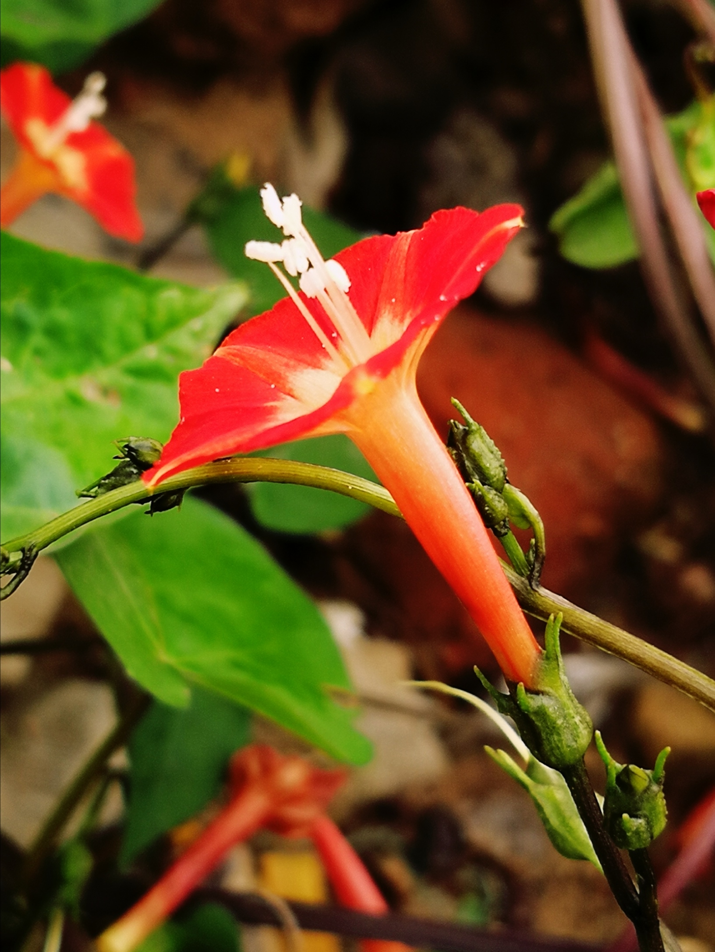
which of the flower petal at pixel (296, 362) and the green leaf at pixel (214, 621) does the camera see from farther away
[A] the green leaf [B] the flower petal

[A] the green leaf

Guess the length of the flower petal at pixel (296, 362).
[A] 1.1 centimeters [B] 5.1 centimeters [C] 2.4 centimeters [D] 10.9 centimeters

[C] 2.4 centimeters

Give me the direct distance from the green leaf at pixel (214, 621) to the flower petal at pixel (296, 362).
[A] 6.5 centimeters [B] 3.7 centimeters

[B] 3.7 centimeters

